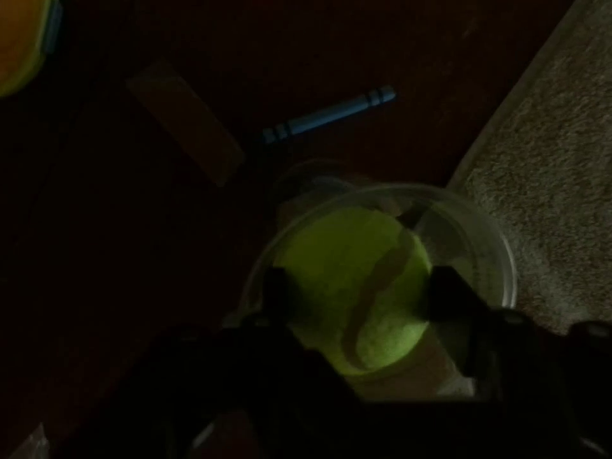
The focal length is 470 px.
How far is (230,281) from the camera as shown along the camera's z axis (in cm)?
26.2

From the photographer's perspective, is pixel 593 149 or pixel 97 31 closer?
pixel 97 31

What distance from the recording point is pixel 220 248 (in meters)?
0.26

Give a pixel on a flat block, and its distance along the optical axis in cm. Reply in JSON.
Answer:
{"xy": [186, 123], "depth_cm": 21.7}

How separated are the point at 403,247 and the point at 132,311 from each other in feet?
0.54

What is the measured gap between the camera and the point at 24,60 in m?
0.18

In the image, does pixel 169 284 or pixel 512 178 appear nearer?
pixel 169 284

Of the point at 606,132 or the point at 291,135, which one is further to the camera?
the point at 606,132

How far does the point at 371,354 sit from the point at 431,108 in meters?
0.16

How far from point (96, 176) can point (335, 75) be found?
5.29 inches

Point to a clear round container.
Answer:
(506, 273)

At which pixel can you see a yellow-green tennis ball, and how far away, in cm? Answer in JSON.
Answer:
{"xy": [356, 255], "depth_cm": 16.0}

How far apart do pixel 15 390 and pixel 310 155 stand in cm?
20.8

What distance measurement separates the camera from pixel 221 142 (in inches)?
8.88

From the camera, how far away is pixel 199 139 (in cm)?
22.2

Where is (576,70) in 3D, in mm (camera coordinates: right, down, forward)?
(151, -89, 274)

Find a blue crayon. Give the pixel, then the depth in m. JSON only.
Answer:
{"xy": [328, 115], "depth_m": 0.247}

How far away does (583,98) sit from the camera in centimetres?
27.9

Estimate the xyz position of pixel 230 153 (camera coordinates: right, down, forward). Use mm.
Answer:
(-37, -37, 229)

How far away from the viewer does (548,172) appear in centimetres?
28.6

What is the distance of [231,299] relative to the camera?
265mm
